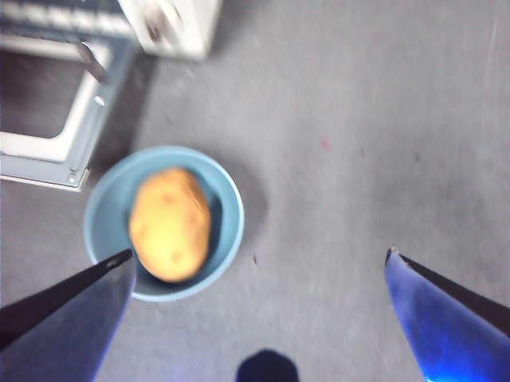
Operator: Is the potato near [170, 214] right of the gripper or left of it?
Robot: left
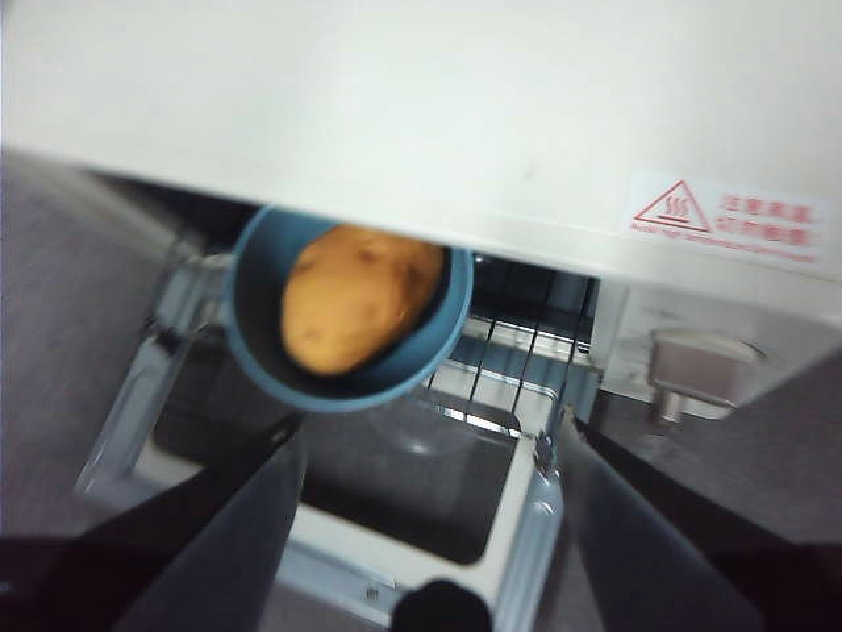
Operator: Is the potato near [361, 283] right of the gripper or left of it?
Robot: left
